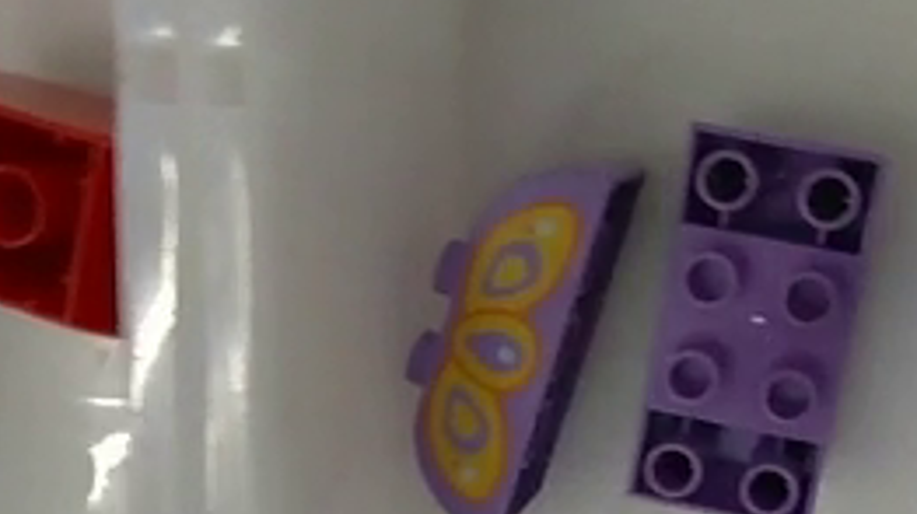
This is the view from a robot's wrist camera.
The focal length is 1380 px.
### After a quarter turn clockwise of the image, which of the purple studded brick at (x=754, y=330) or the red lego at (x=5, y=197) lies closer to the right edge?
the red lego

### Reading this image like a line of Arabic text, which would you reach first, the purple studded brick at (x=754, y=330) or the red lego at (x=5, y=197)?
the purple studded brick

### A mislabeled point sits on the red lego at (x=5, y=197) although it was supposed to mark the purple studded brick at (x=754, y=330). Is the mistake an offset to the left or right?
left

### Which of the purple studded brick at (x=754, y=330) or the red lego at (x=5, y=197) sits with a smaller gap to the image's upper border?
the red lego

